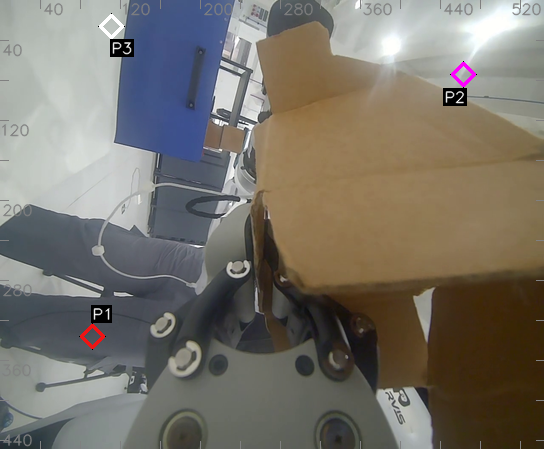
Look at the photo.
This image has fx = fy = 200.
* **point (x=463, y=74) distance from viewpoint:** 138.7 in
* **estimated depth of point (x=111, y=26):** 11.6 in
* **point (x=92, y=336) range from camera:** 19.8 in
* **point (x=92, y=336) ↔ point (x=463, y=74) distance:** 242.7 in
